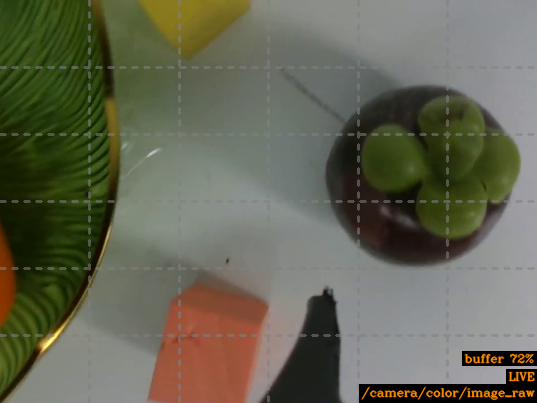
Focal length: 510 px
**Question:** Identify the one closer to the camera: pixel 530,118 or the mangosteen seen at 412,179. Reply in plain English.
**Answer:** The mangosteen seen at 412,179, I think.

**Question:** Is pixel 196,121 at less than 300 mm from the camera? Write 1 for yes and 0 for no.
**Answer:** 1

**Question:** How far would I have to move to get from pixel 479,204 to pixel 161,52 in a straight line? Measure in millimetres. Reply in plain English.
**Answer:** ~152 mm

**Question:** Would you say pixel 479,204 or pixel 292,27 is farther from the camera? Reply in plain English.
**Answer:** Looks like pixel 292,27.

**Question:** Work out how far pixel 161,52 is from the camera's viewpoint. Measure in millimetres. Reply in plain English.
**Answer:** Maybe 231 mm.

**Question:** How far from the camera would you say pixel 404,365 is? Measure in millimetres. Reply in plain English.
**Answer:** About 217 mm.

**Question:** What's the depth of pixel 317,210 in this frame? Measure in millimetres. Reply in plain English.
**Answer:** Its depth is about 222 mm.

